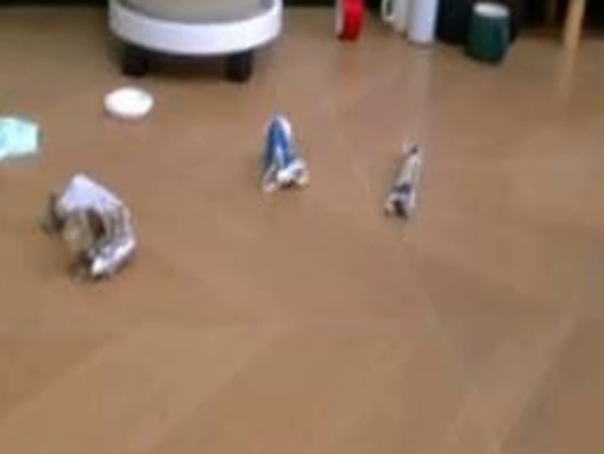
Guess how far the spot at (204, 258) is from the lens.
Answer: About 109.4cm
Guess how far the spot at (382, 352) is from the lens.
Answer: About 97.5cm
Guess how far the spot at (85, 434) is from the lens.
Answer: About 80.4cm
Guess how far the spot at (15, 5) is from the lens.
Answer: About 194.2cm
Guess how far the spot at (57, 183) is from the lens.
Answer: About 122.3cm
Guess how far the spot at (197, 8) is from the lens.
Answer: About 155.1cm
